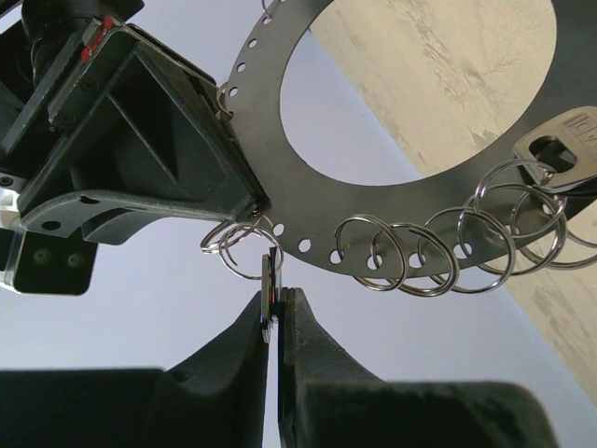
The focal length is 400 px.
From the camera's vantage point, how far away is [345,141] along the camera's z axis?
31.65 inches

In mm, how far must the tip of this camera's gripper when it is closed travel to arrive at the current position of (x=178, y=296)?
657

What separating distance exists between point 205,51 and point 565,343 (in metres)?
0.816

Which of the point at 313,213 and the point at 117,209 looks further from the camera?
the point at 117,209

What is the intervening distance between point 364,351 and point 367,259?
2.028ft

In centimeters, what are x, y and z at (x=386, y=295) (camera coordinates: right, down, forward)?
(15.5, 12.6, 70.3)

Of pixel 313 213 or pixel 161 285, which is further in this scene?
pixel 161 285

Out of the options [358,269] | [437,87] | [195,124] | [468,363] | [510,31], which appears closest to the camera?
[358,269]

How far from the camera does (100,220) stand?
0.632 ft

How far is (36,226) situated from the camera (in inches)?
7.07

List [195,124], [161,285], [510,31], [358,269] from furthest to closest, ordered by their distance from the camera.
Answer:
[161,285], [510,31], [195,124], [358,269]

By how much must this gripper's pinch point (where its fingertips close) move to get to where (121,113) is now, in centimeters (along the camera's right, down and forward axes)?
(-6.2, -6.8, 0.7)

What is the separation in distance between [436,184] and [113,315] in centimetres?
79.3

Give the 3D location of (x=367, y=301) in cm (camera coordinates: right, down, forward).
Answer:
(12.1, 13.6, 70.8)

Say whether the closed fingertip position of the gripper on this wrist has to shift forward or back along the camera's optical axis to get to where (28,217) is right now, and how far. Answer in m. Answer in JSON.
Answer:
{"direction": "forward", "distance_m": 0.027}

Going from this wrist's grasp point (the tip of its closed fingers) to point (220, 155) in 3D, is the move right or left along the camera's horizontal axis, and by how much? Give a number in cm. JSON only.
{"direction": "left", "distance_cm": 2.1}

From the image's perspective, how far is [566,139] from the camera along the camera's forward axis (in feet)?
0.280

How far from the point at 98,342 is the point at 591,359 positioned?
79.2cm

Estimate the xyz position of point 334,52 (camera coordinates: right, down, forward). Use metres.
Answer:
(0.070, -0.332, 0.776)

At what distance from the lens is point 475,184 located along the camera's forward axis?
0.105 meters

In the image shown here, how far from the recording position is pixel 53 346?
2.552ft

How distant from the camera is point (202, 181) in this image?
0.141m

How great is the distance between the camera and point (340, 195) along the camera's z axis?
12.2 centimetres

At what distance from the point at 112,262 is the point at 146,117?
2.407 ft

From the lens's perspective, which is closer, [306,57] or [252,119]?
[252,119]

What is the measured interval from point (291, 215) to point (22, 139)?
0.426 ft

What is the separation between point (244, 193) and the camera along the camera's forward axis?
0.429 ft
